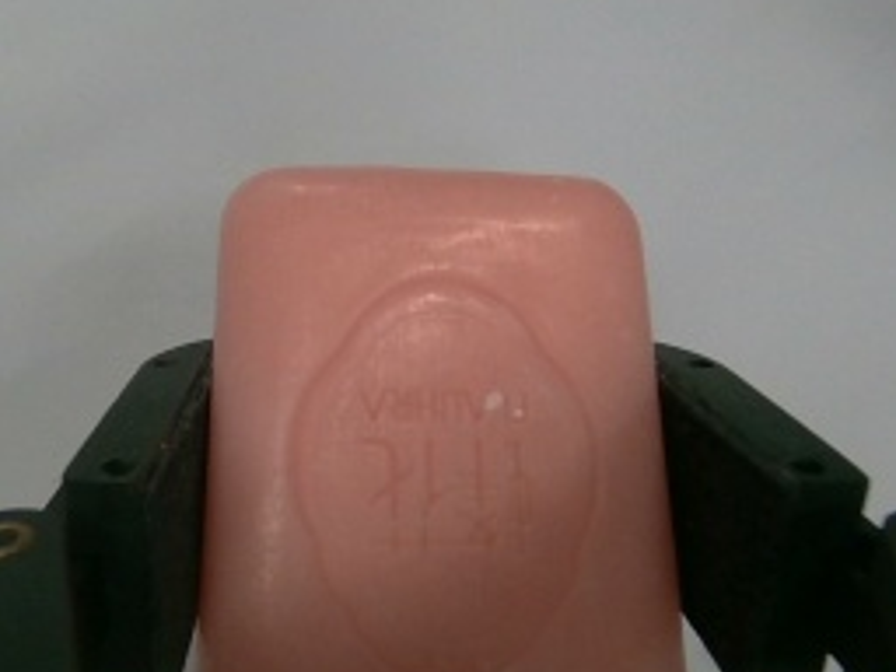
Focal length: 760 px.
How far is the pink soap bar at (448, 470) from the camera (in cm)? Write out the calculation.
Real size: about 4.5 cm
Endpoints: (211, 470), (659, 470)
Size in pixels = 659 - 211 = 448 px
Depth = focal length * real size / size in pixels = 760 * 4.5 / 448 = 7.6 cm
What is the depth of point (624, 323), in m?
0.079
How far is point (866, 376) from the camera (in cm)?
14.6
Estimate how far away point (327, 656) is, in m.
0.069
